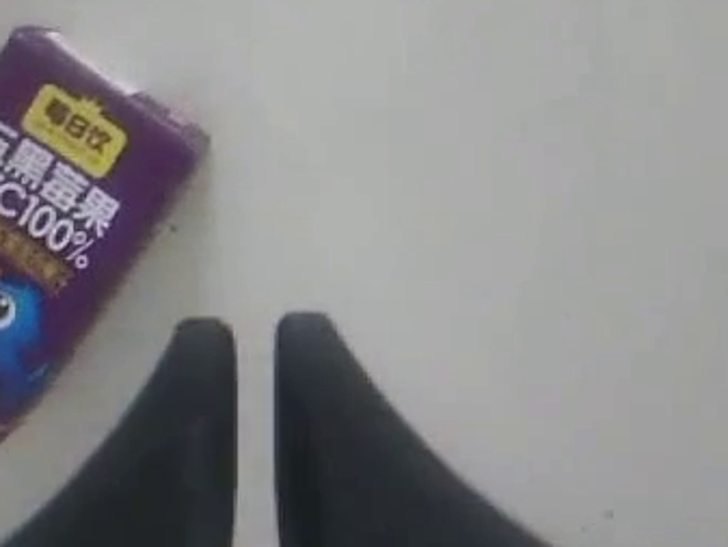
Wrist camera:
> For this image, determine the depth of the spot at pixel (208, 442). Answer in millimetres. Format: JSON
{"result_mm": 98}
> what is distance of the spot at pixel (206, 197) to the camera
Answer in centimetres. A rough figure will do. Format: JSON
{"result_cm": 27}
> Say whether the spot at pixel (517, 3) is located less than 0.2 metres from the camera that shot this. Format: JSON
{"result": false}
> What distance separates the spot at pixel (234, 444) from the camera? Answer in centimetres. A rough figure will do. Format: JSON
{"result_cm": 10}
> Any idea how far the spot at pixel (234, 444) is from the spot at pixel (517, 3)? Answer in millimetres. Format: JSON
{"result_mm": 192}
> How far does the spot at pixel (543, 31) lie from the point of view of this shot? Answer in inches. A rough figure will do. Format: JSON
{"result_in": 10}
